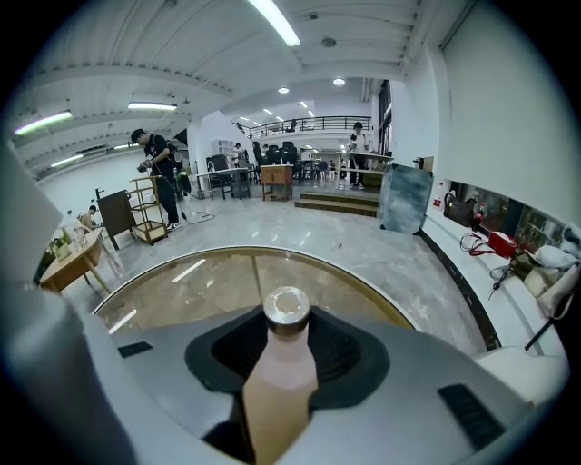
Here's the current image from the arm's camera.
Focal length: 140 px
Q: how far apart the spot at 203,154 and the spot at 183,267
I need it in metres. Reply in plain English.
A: I get 5.00 meters.
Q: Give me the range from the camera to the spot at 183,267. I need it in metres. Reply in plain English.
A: Around 0.29 meters.
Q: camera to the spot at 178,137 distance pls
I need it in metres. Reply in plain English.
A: Depth: 3.57 meters.
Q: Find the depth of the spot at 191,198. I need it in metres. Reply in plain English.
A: I'd say 3.69 meters.
